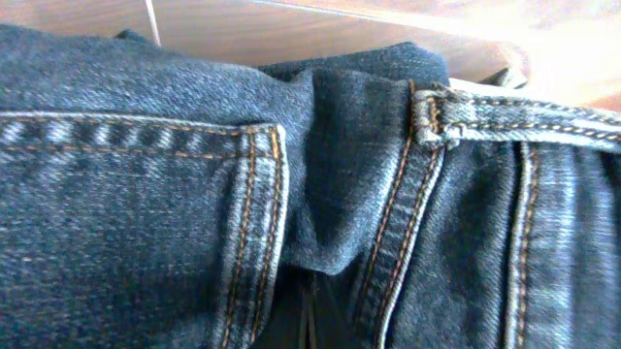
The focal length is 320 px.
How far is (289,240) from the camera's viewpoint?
3.74 inches

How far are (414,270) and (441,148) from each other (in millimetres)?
38

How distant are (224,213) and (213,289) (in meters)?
0.021

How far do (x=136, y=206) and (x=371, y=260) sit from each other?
0.229ft

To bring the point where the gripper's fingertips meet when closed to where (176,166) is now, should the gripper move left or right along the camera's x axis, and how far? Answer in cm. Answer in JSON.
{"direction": "left", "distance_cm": 3.8}

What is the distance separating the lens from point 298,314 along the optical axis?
0.219 feet

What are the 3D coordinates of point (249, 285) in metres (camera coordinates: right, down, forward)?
(-0.017, 0.031, 0.088)

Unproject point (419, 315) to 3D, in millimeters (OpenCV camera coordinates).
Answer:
(32, 42, 94)

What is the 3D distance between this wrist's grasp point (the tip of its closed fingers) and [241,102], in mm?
60

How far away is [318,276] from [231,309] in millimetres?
26

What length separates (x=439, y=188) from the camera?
96 millimetres

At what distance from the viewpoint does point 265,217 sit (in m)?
0.090

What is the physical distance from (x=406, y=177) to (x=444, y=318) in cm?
4.4

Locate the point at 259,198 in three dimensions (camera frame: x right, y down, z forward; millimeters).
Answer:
(-15, 7, 90)

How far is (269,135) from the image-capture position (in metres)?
0.093

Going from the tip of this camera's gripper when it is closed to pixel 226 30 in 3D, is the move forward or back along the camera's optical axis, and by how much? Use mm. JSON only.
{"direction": "forward", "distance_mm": 70}

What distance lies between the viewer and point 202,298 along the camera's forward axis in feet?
0.291

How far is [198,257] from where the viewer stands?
89 mm

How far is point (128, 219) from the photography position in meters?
0.086

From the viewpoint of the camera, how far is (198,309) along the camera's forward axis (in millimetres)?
89

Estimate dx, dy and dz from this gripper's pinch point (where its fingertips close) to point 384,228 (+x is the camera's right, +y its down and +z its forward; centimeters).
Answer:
(2.3, -1.7, 0.2)

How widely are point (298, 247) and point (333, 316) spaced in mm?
31
